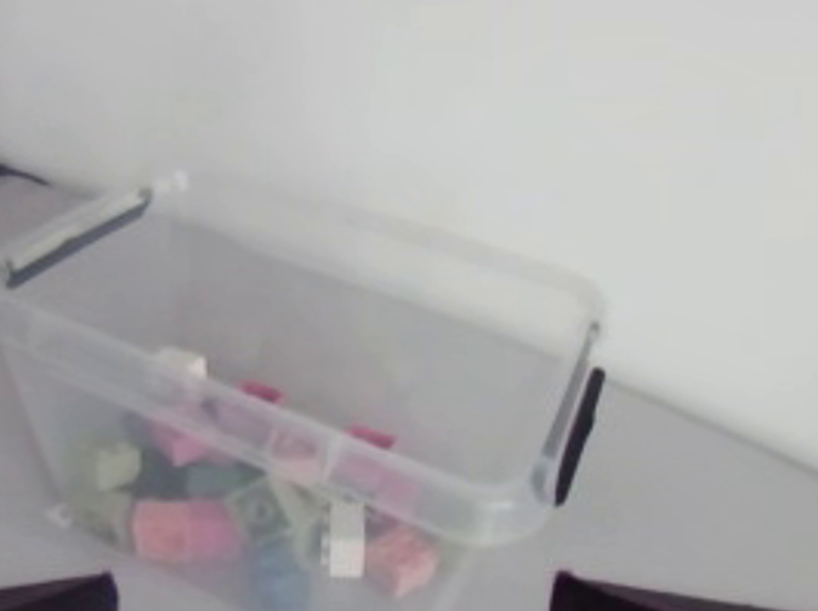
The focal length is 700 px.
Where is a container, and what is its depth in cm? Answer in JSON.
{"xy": [297, 365], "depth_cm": 45.4}
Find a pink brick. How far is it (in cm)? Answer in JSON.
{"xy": [402, 556], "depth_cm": 26.6}
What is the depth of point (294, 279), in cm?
42.1
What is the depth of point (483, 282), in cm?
36.8
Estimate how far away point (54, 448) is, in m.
0.36
